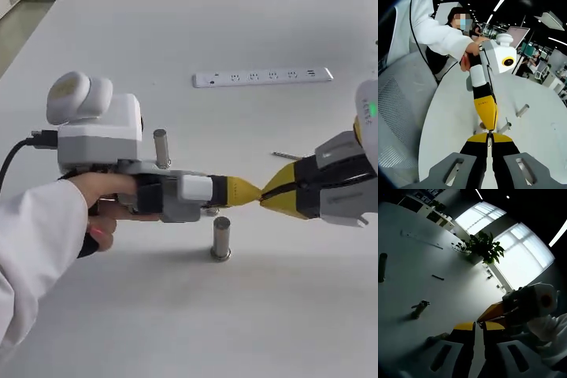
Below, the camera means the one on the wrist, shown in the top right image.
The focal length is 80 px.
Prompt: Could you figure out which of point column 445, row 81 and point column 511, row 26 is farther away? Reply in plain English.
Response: Between point column 445, row 81 and point column 511, row 26, the one lying at greater depth is point column 511, row 26.

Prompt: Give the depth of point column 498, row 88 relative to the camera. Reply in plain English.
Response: In this image, the depth of point column 498, row 88 is roughly 39.3 cm.

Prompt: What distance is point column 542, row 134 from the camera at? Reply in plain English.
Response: From where the picture was taken, point column 542, row 134 is about 22.8 cm away.

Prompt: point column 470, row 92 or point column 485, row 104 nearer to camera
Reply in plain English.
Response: Between point column 470, row 92 and point column 485, row 104, the lens is nearest to point column 485, row 104.

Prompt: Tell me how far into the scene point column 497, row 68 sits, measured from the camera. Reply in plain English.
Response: The camera sees point column 497, row 68 at a depth of 17.0 cm.

